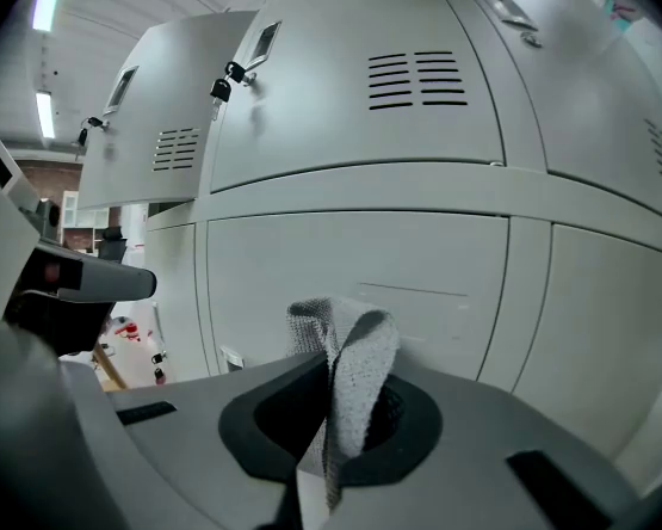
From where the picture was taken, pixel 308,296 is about 12.9 cm away.
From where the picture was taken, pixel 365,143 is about 10.2 cm away.
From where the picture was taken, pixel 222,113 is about 16.4 cm away.
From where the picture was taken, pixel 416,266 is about 9.7 cm away.
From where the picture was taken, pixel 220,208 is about 16.6 cm away.
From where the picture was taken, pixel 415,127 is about 8.8 cm away.
